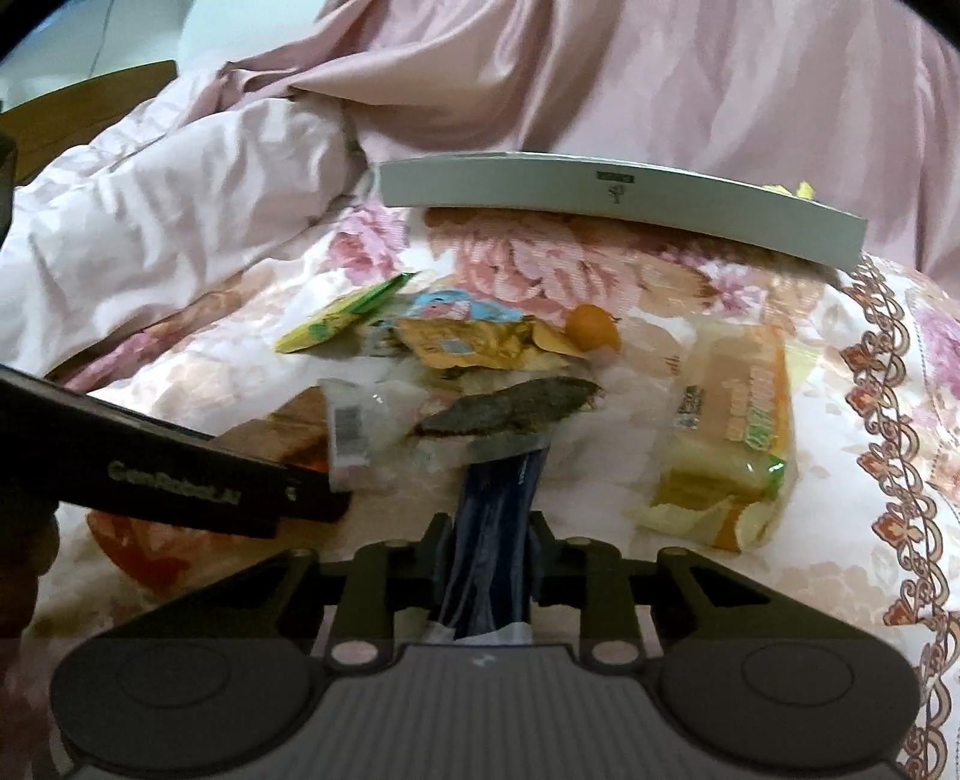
Grasp planning: width of the small orange fruit?
[a] 1.9 cm [b] 2.9 cm
b
What's the depth to the floral bedspread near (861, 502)?
[a] 7.4 cm [b] 3.5 cm [c] 15.7 cm [d] 1.7 cm
c
what is distance between the floral bedspread near (861, 502) and the small orange fruit near (591, 329)
[a] 8.4 cm [b] 17.5 cm
b
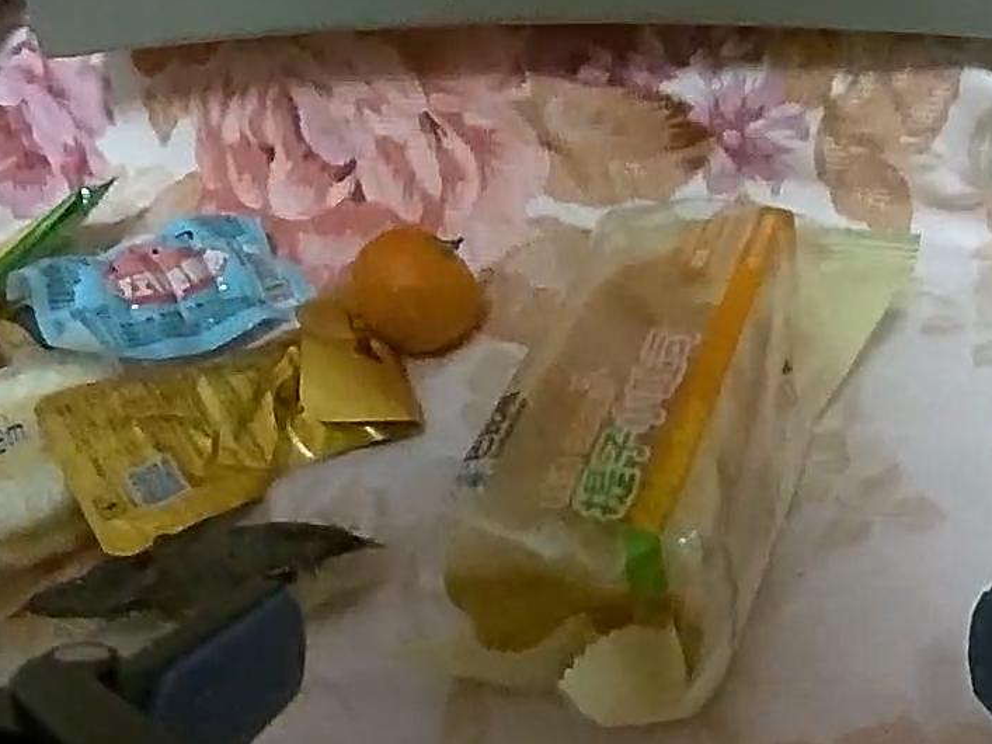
What's the depth to the small orange fruit?
[a] 16.3 cm [b] 27.4 cm [c] 5.8 cm [d] 9.7 cm
b
